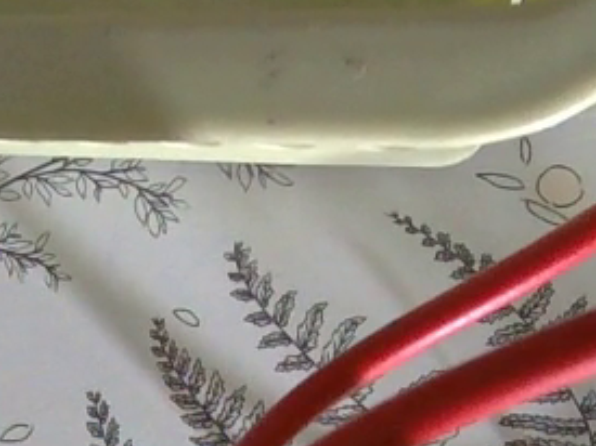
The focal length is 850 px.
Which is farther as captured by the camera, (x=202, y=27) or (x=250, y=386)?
(x=250, y=386)

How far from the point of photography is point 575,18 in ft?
0.210

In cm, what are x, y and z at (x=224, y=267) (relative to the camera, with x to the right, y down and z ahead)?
(-1.4, 0.8, 15.1)

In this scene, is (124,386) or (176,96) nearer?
(176,96)

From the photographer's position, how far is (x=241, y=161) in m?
0.152

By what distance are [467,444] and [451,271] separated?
0.029 meters

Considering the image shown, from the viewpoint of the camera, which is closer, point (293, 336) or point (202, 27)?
point (202, 27)

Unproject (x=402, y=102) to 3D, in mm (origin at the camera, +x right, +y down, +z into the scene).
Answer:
(8, -9, 65)

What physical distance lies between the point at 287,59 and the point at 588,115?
0.320ft

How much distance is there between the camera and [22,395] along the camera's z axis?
0.151 meters

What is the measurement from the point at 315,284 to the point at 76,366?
0.151ft

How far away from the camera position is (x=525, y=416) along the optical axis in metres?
0.144

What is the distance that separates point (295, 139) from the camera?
6.7 centimetres

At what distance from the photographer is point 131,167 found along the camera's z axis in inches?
6.10

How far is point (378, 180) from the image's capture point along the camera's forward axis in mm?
151

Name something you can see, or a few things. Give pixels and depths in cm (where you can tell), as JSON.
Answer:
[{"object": "red cable", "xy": [482, 371]}, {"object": "yellow basket", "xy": [324, 98], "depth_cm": 6.6}]

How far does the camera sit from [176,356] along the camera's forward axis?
0.492 feet
